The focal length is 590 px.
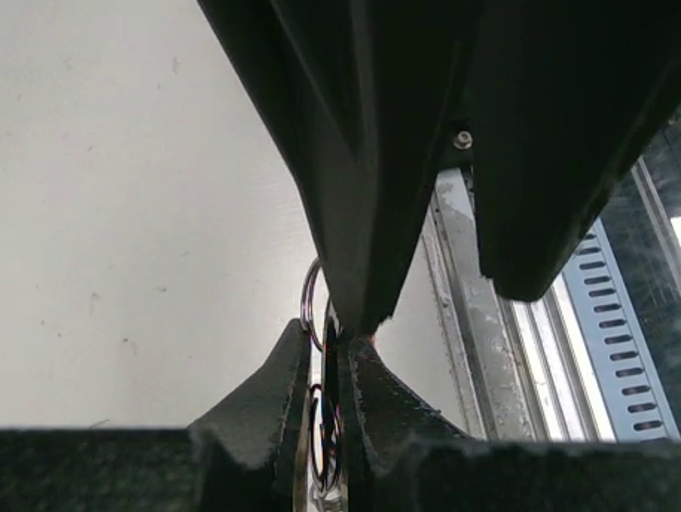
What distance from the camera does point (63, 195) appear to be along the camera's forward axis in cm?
44.2

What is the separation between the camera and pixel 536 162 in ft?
0.33

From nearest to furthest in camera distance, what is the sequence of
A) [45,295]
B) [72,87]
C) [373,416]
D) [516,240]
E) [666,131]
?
[373,416]
[516,240]
[45,295]
[666,131]
[72,87]

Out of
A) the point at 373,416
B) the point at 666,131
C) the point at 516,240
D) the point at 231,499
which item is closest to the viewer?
the point at 231,499

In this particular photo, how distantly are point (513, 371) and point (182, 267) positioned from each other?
23.8 cm

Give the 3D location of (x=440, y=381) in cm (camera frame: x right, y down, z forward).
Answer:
(6.5, 8.1, 37.6)

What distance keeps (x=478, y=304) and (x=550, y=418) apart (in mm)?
85

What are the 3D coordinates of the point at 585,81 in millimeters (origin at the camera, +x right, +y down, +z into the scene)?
(36, -26, 87)

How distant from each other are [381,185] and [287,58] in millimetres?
36

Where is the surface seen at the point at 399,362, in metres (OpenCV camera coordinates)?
(0.038, 0.070, 0.382)

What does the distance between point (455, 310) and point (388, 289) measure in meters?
0.31

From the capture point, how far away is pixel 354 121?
0.08 meters

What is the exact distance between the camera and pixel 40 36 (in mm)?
506

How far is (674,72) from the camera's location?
0.256 ft

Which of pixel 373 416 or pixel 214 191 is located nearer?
pixel 373 416

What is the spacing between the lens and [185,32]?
499 mm

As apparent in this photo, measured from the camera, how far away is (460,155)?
43.4 cm

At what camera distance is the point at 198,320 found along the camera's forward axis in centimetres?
39.8

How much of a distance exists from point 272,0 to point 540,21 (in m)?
0.04

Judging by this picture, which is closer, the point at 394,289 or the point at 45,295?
the point at 394,289

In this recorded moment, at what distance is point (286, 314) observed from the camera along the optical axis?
39.8 cm
